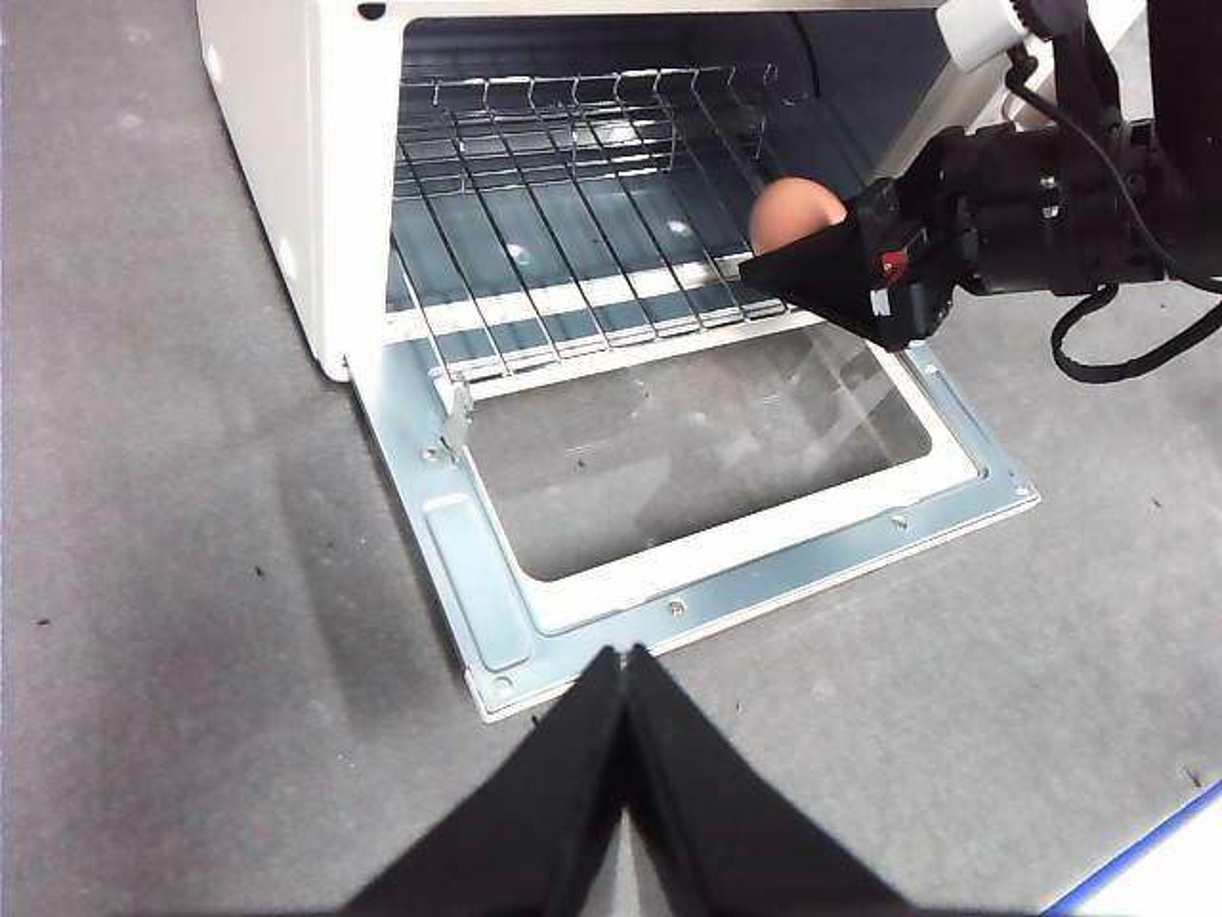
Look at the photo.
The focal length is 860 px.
- Which way sideways should the egg move so that it sits halfway across the photo horizontally?
- Left
- For the egg at [795, 209] to reach the location of the toaster oven at [638, 449], what distances along the camera's left/right, up/down and forward/back are needed?
- Left: 76 millimetres, down: 117 millimetres and forward: 13 millimetres
- Is the egg narrow enough for gripper fingers that max out at 90 millimetres? Reply YES or NO.
- YES
